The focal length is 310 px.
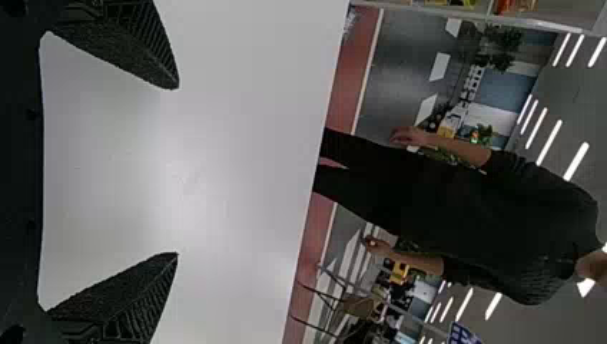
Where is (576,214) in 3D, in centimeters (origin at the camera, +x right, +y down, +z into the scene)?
(85.3, 13.6, 96.1)

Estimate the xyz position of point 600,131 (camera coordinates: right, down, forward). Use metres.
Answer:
(4.208, -0.561, 4.357)

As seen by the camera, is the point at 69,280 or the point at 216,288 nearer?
the point at 69,280

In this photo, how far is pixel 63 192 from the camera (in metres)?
0.191

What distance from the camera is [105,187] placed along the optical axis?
8.41 inches

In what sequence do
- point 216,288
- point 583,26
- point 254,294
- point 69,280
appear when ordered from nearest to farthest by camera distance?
point 69,280 → point 216,288 → point 254,294 → point 583,26

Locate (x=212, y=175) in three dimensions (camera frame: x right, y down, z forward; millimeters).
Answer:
(-90, 5, 305)

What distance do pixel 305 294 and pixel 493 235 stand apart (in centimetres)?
294.0

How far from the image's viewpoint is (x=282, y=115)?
377 mm

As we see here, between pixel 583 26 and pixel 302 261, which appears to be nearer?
pixel 583 26

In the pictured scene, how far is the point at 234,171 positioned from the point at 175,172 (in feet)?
0.254

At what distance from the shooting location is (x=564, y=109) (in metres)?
5.776

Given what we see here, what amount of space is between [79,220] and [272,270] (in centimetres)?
35.0

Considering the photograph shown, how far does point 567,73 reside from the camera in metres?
5.934

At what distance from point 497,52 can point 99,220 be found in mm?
8174

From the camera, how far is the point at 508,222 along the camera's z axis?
1022mm

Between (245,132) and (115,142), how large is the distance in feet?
0.448

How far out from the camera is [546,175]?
1.022 meters

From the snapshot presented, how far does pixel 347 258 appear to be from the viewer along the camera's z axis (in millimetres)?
4802

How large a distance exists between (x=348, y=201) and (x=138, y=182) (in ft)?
3.736

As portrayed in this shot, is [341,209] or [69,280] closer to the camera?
[69,280]

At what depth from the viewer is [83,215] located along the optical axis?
207mm

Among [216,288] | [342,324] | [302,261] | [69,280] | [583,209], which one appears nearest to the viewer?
[69,280]
